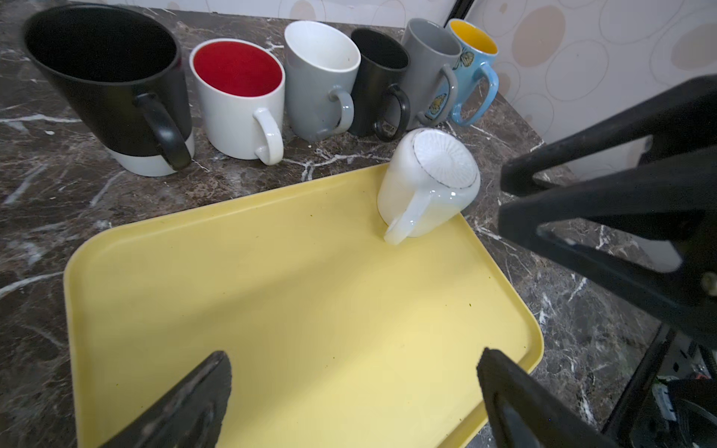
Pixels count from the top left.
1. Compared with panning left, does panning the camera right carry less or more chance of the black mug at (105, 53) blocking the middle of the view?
less
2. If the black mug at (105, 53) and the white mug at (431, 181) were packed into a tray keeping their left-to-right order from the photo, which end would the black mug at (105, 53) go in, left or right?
left
